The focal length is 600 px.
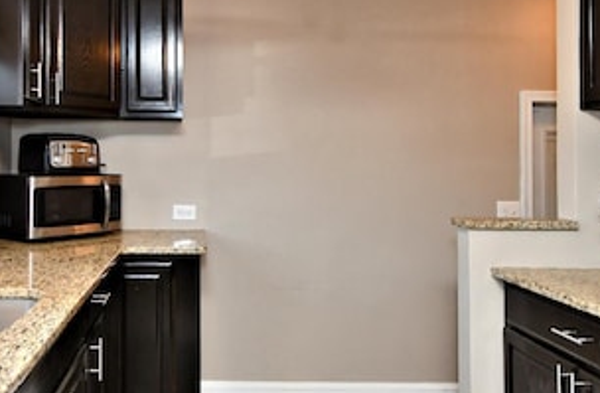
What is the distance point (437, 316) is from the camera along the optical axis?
3633mm

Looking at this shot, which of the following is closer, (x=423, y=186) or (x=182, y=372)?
(x=182, y=372)

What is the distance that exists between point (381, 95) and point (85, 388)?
7.53 ft

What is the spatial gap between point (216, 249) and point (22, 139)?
4.08 ft

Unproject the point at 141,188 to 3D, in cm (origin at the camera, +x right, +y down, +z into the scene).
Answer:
(-94, -5, 339)

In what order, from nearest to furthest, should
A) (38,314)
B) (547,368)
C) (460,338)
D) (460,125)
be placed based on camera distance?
(38,314) < (547,368) < (460,338) < (460,125)

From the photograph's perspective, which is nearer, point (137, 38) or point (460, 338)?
point (460, 338)

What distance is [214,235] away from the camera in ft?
11.3

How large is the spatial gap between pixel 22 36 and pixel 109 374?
5.06 feet

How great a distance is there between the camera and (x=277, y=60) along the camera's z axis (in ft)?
11.3

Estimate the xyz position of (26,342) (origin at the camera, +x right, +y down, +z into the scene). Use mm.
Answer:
(-611, 325, 1283)

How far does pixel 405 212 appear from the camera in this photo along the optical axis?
3.58 meters

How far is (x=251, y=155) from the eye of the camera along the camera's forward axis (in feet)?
11.3

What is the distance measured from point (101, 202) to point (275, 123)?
110 cm

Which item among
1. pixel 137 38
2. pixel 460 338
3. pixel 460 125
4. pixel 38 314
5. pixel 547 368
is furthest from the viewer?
pixel 460 125

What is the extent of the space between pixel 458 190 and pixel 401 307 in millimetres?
750

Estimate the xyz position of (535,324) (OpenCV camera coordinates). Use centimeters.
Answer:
(81, 44, 227)

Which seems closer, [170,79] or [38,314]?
[38,314]

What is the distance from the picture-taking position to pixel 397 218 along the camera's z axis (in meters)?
3.58

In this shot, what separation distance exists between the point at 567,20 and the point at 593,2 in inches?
5.1

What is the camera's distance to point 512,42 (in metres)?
3.62

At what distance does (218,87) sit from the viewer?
11.2 ft

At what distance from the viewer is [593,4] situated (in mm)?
2419
